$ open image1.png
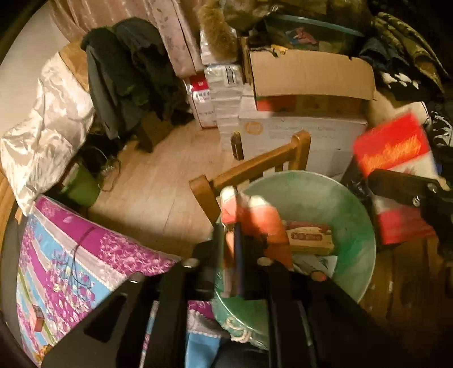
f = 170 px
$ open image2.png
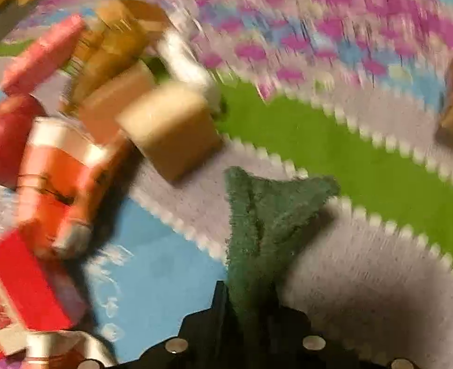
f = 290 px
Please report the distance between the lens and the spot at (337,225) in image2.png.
The picture puts the spot at (337,225) in image2.png at a depth of 13.5 centimetres.
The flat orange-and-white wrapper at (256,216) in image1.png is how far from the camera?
The distance from the camera to the flat orange-and-white wrapper at (256,216) in image1.png is 14.6 centimetres.
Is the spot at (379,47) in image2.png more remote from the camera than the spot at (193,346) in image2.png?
Yes.
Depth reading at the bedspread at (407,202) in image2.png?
Relative to the camera, the bedspread at (407,202) in image2.png sits at a depth of 13.2 centimetres.
